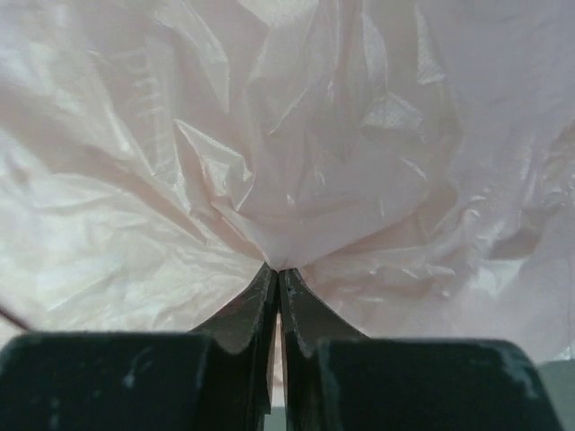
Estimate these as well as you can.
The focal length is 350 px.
The camera sees the spot at pixel 317,136 at a depth of 14.4 centimetres.
From the viewpoint of this photo, the spot at pixel 163,165 is 15.5 centimetres away.
The image puts the spot at pixel 529,288 at a depth of 17.5 centimetres.
The segment joining the spot at pixel 70,79 and the spot at pixel 561,122 has a length of 19.5 centimetres.
As the crow flies, the spot at pixel 163,165 to the spot at pixel 169,65 is 4.2 centimetres.
The camera sees the spot at pixel 561,122 at a depth of 13.7 centimetres.
The estimated depth of the spot at pixel 169,65 from the camera is 13.6 centimetres.
